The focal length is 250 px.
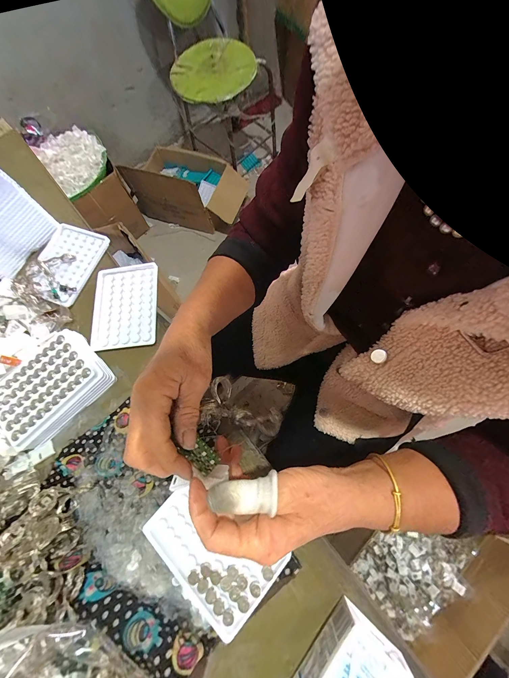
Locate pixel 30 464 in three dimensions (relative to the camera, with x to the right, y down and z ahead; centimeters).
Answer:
(-27.8, 15.6, 31.2)

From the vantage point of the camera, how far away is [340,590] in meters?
0.26

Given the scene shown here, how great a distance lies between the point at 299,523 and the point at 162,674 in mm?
196

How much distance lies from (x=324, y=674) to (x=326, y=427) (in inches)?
10.49

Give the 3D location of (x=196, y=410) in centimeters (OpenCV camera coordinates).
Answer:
(-5.1, 6.3, 22.2)

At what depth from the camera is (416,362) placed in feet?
0.81

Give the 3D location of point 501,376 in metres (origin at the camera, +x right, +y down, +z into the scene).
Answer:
(0.185, 0.028, 0.188)

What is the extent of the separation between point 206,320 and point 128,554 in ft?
0.89

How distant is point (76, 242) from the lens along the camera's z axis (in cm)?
41.2

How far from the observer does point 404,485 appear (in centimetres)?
21.8

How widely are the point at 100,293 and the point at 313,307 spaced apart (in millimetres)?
320

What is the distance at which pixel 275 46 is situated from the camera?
1.17 meters

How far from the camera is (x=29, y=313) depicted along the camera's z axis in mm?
376

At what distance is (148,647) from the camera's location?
0.741 ft

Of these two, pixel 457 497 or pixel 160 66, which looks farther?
pixel 160 66

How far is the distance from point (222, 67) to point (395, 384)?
51.14 inches

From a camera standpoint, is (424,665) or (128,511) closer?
(128,511)

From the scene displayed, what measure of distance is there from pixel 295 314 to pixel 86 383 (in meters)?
0.32

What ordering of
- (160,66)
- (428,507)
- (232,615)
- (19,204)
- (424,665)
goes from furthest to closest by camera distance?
(160,66) → (424,665) → (19,204) → (232,615) → (428,507)

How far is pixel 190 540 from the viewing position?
0.27m

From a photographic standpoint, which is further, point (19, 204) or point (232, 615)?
point (19, 204)

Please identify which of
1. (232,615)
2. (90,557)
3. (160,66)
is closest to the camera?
(232,615)

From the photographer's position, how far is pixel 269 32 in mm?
1132
